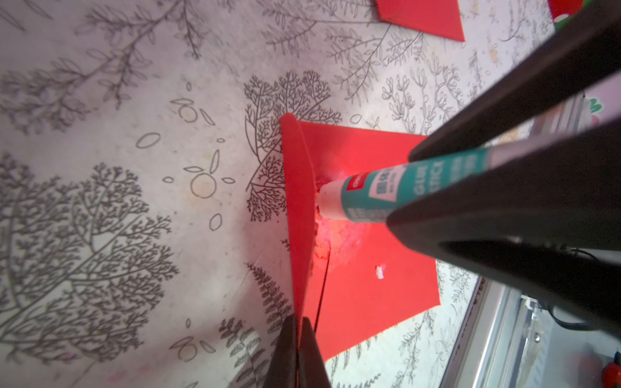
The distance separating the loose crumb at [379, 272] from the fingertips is 5.3 centimeters.
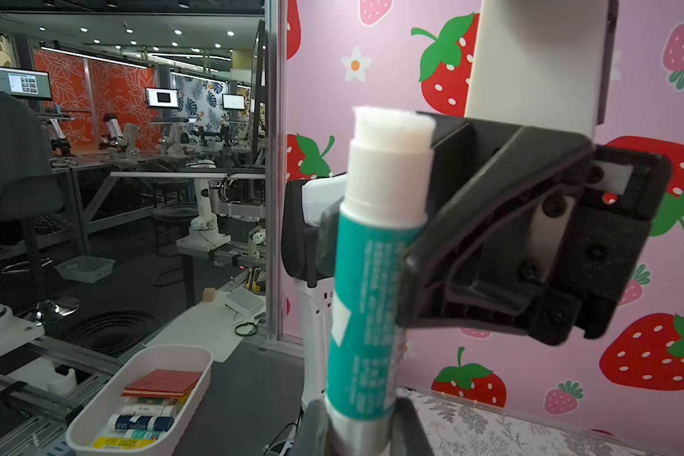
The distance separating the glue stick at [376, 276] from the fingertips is 4.7 centimeters.
